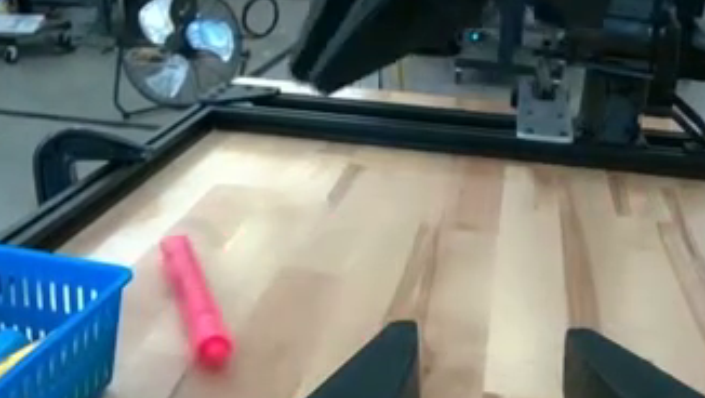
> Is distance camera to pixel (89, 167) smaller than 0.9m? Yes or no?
Yes
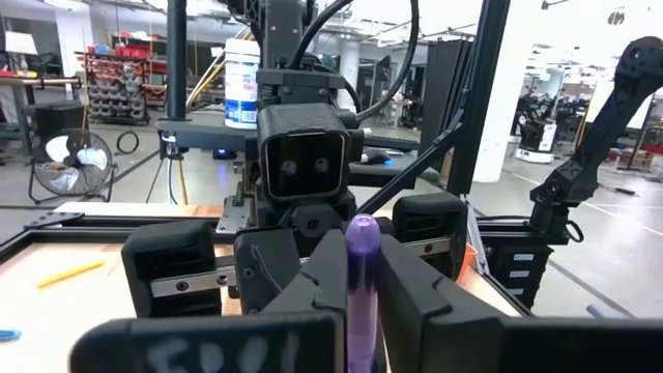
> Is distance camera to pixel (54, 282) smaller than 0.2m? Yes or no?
No
